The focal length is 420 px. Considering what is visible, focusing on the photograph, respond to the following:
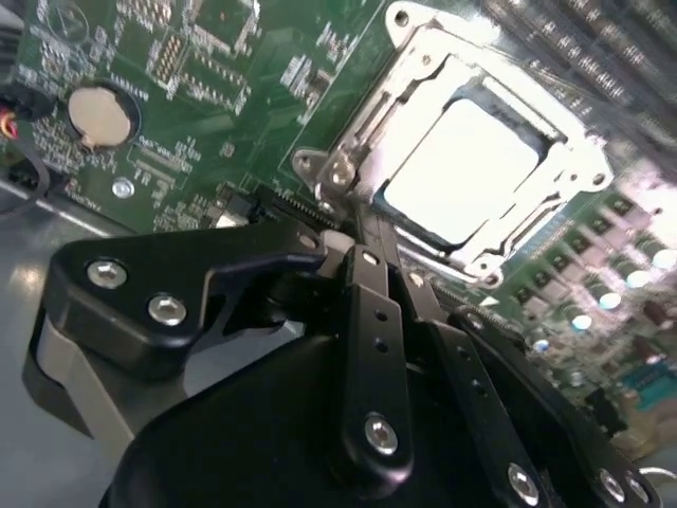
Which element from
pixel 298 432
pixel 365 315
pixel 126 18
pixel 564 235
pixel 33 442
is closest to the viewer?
pixel 298 432

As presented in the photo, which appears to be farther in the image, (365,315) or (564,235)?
(564,235)

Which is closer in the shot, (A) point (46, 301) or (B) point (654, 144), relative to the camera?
(A) point (46, 301)

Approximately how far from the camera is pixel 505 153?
144 mm

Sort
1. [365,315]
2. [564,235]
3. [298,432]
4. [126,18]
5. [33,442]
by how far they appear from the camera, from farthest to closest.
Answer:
[33,442] > [564,235] > [126,18] > [365,315] > [298,432]

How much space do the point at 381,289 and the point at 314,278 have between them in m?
0.018

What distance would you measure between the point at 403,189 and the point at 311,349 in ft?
0.280

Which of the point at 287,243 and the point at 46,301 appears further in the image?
the point at 287,243

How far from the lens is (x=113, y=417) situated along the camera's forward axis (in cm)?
6.3

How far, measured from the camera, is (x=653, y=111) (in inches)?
5.62

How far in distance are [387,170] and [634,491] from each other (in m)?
0.109

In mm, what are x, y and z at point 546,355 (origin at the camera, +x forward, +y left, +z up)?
(207, -104, -51)

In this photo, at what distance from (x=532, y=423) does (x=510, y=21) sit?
11.6cm

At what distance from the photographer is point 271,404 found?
6.8 cm

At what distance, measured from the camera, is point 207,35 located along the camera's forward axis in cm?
13.2

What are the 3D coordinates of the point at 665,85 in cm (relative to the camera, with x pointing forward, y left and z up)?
(13.8, -10.9, 5.5)

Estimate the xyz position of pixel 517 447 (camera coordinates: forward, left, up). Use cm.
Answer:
(7.3, -3.2, -3.4)

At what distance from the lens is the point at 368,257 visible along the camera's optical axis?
0.123 meters

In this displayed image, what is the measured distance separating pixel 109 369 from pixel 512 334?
0.577 ft

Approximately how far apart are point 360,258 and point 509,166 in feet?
0.229

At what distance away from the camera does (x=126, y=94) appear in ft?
0.461

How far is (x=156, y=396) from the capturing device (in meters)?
0.067

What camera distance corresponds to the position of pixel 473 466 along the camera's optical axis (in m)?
0.067
